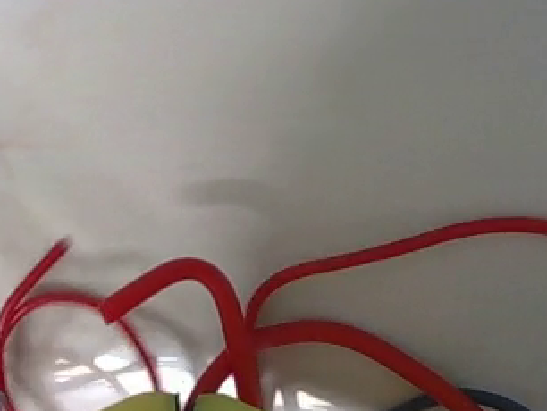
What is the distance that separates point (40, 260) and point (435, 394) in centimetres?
6.1

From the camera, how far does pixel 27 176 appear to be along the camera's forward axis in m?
0.105

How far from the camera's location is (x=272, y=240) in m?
0.099

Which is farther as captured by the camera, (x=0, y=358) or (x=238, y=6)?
(x=0, y=358)

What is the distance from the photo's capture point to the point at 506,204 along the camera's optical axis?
0.091 meters

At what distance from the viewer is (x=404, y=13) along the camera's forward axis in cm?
8.7

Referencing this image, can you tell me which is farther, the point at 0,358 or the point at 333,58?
the point at 0,358

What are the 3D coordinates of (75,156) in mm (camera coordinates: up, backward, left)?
(7, -102, 29)

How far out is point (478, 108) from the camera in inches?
3.47

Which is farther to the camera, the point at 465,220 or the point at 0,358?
the point at 0,358

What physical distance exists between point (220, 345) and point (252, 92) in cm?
3.8

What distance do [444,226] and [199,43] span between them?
40 mm

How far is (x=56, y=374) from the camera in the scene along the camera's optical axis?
114 millimetres

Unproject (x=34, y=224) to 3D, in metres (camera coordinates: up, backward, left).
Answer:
(-0.003, -0.107, 0.037)

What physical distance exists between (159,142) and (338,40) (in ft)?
0.093

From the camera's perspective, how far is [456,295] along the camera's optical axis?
0.313ft

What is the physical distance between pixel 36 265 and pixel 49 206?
0.011 m

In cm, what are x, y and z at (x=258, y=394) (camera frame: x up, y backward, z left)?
(-2.7, -10.3, 0.2)

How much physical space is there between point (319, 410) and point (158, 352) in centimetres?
2.5

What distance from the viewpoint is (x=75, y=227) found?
105 millimetres

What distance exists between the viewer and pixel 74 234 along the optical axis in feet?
0.347
